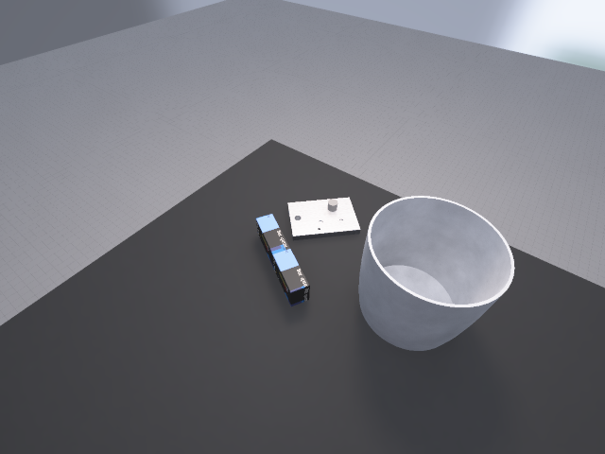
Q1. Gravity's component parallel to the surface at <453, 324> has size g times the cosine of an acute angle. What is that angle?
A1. 2 deg

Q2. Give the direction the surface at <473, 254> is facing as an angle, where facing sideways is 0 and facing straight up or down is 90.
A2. 2 deg

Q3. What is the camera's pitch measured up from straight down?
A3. 42 deg

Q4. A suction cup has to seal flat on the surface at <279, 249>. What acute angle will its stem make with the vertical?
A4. 0 deg

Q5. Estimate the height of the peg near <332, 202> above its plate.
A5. 1.8 centimeters

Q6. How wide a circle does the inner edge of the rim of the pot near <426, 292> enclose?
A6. 18.0 centimeters

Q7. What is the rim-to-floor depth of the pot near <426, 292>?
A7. 16.2 centimeters

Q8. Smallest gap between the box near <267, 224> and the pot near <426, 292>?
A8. 7.9 centimeters

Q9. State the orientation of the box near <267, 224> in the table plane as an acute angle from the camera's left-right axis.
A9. 66 deg

